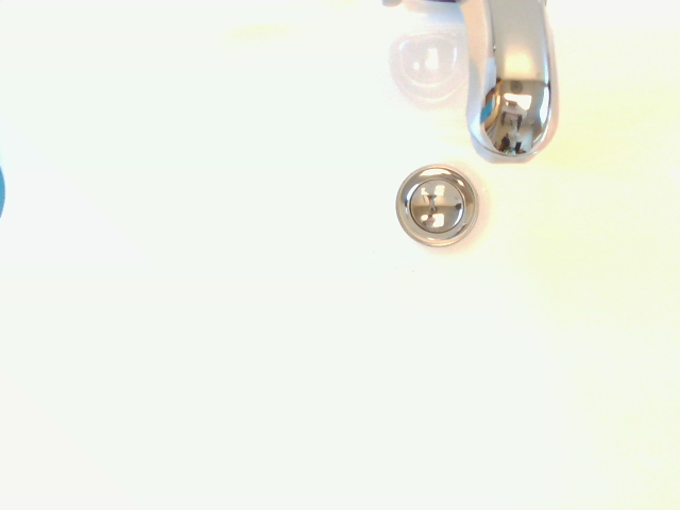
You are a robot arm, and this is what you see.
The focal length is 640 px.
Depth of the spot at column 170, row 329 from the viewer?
About 14.4 in from the camera.
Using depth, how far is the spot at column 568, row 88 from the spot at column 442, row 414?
Around 7.7 in, point to point.
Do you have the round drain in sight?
yes
